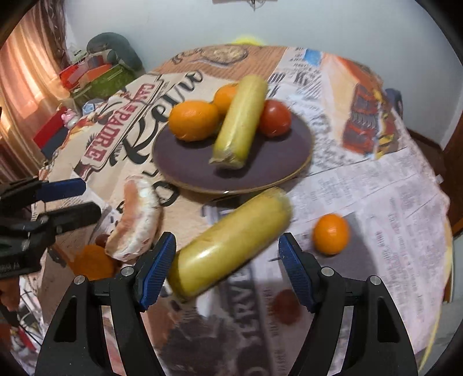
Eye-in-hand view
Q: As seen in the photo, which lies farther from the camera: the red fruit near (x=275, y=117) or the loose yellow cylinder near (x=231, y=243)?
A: The red fruit, I'd say.
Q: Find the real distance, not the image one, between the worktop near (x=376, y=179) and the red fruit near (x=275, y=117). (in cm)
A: Looks like 14.1 cm.
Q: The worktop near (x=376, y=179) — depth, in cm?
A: About 15.3 cm from the camera.
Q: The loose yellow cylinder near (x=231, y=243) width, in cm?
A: Looks like 3.8 cm.
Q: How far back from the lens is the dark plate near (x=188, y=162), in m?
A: The camera is 0.197 m from the dark plate near (x=188, y=162).
